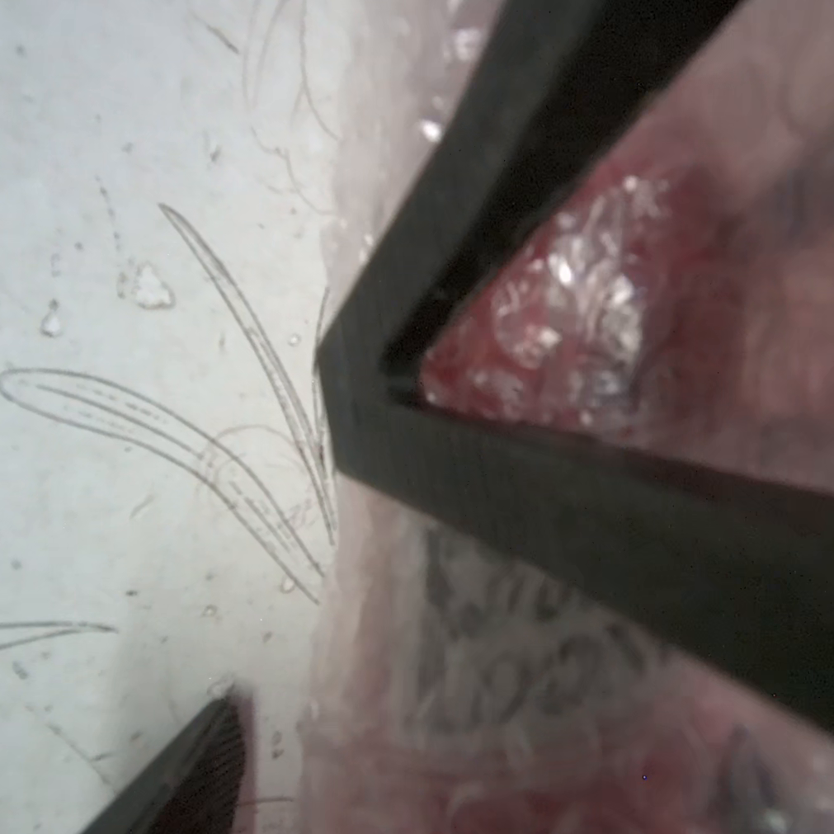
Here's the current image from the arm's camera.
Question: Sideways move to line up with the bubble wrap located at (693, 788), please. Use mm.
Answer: 34 right

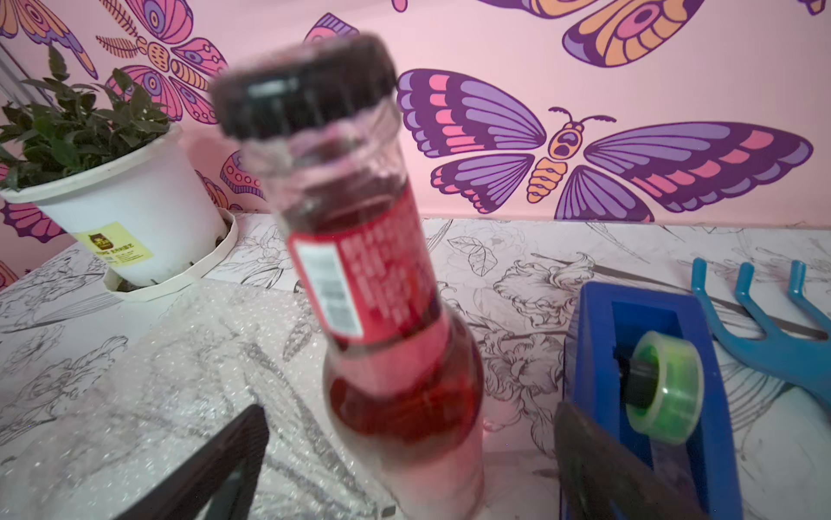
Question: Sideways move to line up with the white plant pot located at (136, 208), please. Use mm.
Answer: 297 left

